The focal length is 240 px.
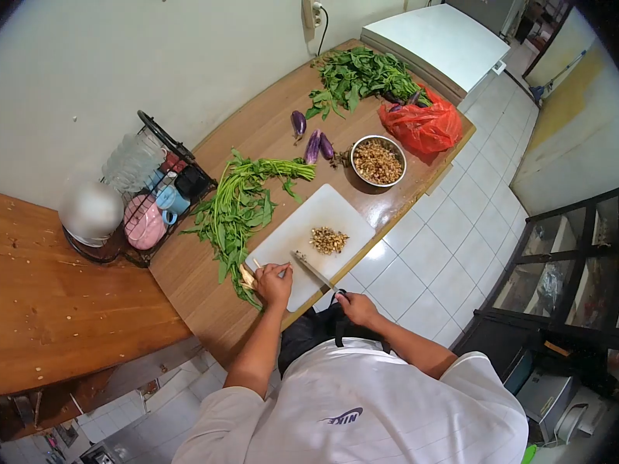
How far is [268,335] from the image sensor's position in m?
0.510

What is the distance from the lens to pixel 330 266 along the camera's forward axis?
0.723 metres

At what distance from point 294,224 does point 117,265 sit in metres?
0.628

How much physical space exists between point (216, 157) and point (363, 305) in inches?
28.00

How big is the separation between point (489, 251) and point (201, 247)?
1.826m

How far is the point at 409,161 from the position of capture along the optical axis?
757 mm

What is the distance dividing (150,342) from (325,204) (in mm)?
684

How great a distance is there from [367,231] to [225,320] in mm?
545

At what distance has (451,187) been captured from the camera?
58.19 inches

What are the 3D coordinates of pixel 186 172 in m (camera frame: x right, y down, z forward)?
(-0.386, -0.192, 0.662)

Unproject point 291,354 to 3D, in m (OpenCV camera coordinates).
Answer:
(-0.049, 0.360, 0.636)

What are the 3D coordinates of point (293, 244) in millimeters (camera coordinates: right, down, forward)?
(-51, 38, 739)

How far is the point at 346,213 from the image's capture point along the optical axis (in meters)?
0.749

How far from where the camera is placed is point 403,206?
0.748 m

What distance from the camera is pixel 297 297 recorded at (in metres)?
0.708

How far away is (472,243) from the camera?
1.421 metres

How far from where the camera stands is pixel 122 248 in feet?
2.319

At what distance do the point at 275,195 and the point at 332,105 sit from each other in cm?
41.7
